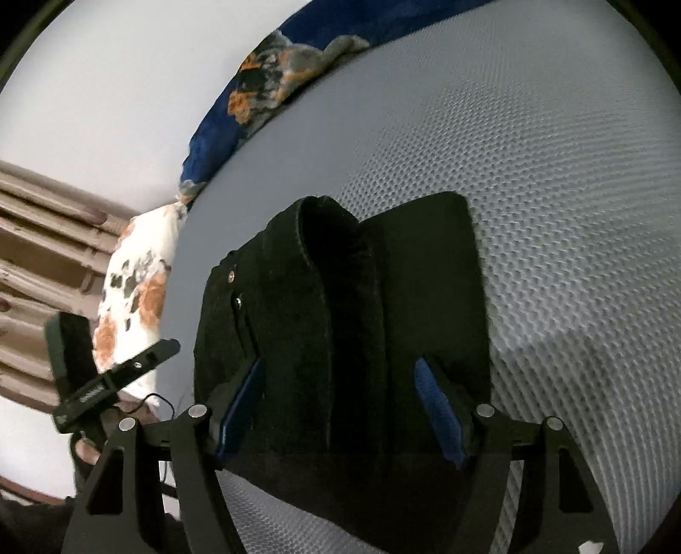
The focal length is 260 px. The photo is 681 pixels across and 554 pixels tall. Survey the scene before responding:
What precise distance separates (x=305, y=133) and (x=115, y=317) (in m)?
0.81

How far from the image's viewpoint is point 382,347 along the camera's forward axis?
133mm

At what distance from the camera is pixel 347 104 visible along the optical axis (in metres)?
0.25

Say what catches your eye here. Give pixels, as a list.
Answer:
- grey mattress (553, 171)
- black pants (341, 341)

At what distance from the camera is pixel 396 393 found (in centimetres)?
12.4

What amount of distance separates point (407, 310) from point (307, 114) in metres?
0.33

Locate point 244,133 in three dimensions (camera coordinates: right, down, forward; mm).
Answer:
(-194, -318, 448)

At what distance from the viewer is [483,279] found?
0.12m

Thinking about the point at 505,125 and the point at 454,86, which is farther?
the point at 454,86

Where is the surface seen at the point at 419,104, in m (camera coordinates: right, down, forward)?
(0.070, -0.160, 0.180)

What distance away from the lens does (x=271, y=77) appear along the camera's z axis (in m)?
0.33

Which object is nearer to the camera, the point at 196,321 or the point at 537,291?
the point at 537,291

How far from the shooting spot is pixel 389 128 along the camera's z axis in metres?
0.20

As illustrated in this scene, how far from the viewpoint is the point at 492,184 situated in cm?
12.6

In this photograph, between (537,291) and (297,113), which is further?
(297,113)

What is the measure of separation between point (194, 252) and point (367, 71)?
18.12 inches

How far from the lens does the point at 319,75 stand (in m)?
0.34

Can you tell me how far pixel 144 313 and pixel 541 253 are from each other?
0.82 metres
